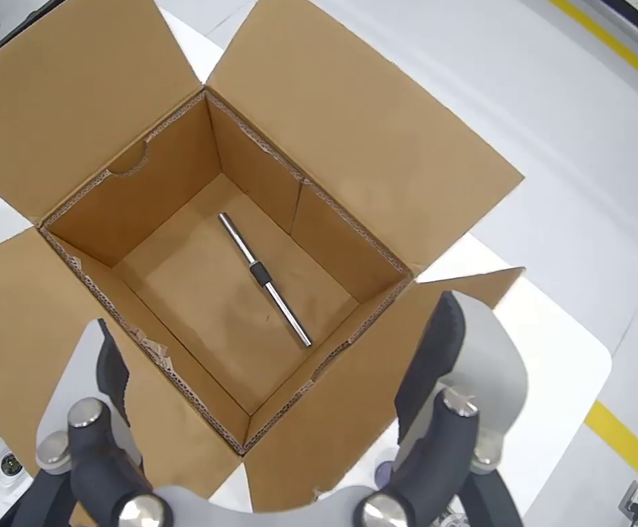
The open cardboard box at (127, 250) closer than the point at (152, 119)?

no

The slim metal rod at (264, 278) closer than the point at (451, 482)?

no

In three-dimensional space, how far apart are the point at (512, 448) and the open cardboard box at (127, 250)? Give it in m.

around 0.596 meters

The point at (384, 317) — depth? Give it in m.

around 0.327 meters

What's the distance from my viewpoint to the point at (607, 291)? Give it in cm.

around 128.9 centimeters

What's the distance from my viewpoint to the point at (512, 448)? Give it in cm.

around 44.6 centimeters

